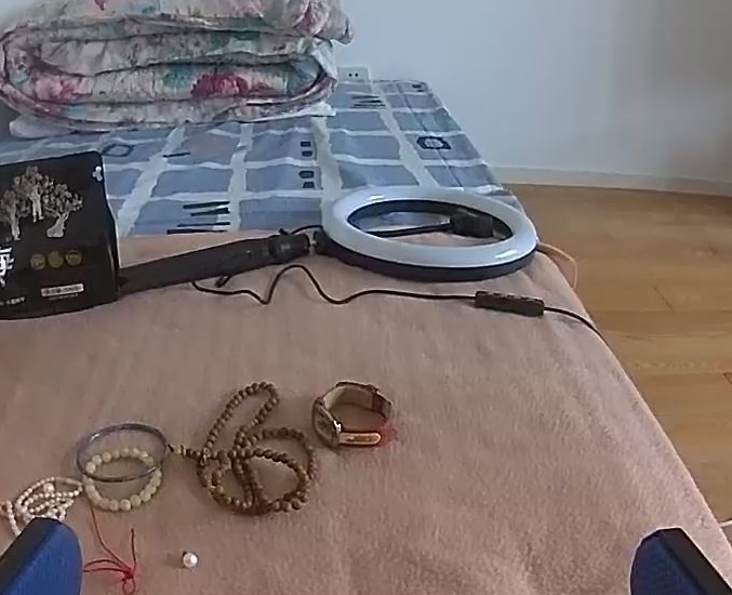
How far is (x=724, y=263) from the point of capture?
151.3 cm

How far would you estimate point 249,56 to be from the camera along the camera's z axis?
124.9cm

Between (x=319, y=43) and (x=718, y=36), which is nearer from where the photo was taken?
(x=319, y=43)

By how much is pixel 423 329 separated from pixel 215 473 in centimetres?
24.9

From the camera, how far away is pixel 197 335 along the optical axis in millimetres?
590

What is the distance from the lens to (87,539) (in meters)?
0.38

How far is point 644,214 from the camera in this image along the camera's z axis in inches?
69.61

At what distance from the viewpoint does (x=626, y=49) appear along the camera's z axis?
1730 millimetres

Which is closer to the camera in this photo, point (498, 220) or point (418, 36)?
point (498, 220)

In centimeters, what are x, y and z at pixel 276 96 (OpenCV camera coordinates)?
(-17.9, -40.5, 129.4)

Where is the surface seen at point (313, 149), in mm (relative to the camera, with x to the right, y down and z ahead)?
(-91, -256, 1135)

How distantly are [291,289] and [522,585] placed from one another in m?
0.39

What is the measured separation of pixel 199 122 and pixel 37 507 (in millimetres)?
1033

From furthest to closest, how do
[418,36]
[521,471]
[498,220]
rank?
[418,36] > [498,220] > [521,471]

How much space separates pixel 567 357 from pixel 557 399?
72 millimetres

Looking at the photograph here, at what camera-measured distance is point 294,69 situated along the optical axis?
4.204 feet

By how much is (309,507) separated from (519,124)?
162.9 cm

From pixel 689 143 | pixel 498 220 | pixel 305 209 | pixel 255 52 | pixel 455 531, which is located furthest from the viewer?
pixel 689 143

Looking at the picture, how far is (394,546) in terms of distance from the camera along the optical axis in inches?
15.18

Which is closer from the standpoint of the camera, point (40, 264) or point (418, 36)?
point (40, 264)

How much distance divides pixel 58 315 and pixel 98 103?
0.78 metres

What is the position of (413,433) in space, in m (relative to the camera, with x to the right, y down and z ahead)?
(0.035, 0.099, 0.478)

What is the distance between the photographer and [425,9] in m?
1.66
